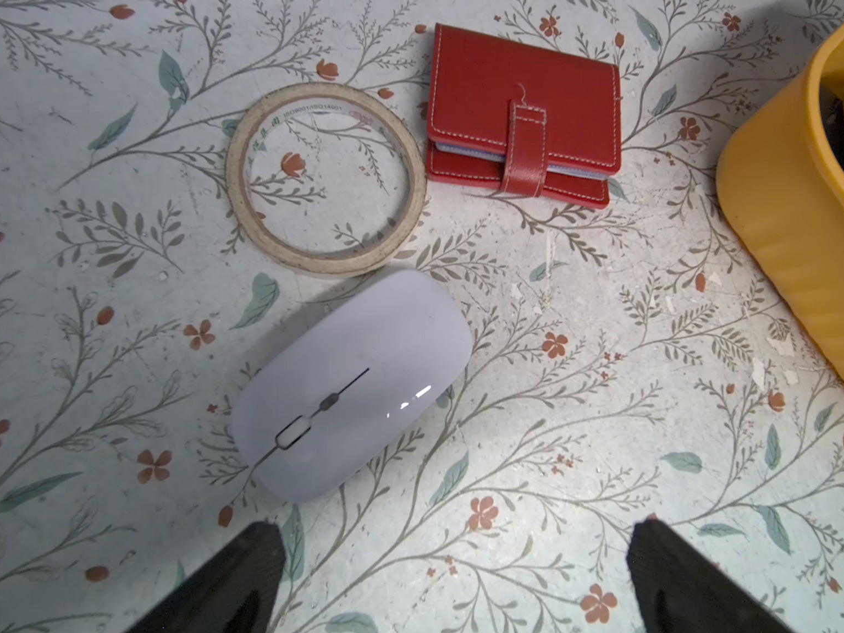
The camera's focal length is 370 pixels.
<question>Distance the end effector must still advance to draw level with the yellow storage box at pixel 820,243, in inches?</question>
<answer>4.8</answer>
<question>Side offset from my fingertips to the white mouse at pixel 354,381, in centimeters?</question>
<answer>left by 4.0</answer>
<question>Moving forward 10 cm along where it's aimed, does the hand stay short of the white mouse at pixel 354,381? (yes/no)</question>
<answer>No.</answer>
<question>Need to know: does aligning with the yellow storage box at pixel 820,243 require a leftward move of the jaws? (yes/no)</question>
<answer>No.</answer>
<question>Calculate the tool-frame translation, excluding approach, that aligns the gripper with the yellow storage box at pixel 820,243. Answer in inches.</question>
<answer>right by 7.3; up by 1.6</answer>
